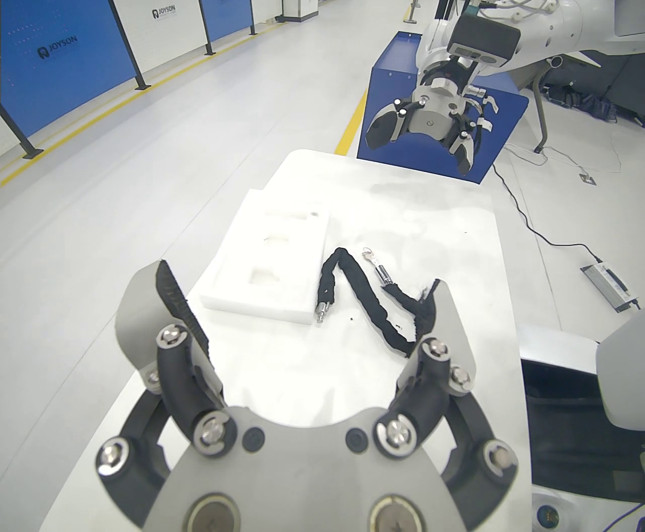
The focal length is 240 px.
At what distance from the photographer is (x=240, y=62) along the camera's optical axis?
3196 millimetres

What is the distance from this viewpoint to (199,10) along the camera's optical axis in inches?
118.37

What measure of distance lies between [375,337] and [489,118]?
66.7 centimetres

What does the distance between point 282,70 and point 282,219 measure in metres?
3.454

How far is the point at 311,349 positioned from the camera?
1.310ft

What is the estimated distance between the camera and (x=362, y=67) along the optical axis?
305.5cm

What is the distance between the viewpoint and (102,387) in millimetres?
897

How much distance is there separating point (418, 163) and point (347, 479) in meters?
0.874

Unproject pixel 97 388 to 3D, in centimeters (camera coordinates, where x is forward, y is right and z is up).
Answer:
(89.4, -83.3, -46.3)

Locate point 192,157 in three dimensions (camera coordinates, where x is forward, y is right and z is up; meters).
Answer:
(1.817, -0.890, 0.868)

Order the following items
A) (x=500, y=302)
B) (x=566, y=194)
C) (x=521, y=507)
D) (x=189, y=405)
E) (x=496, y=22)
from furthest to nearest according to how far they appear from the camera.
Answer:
(x=566, y=194), (x=500, y=302), (x=521, y=507), (x=496, y=22), (x=189, y=405)

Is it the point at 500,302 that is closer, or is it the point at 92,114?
the point at 500,302

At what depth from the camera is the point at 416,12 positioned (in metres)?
4.571

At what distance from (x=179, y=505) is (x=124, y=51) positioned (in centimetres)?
382.6

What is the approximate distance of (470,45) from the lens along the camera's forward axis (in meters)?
0.237

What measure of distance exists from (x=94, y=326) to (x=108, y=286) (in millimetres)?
210

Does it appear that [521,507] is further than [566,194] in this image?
No

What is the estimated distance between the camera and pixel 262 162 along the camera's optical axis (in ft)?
5.858

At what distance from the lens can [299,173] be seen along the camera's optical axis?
69.1 centimetres

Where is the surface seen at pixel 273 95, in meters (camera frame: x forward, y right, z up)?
(2.511, -0.371, 1.861)

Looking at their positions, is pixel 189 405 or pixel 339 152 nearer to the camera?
pixel 189 405

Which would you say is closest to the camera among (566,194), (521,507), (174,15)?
(521,507)

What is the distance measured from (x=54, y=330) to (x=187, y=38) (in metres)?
3.972
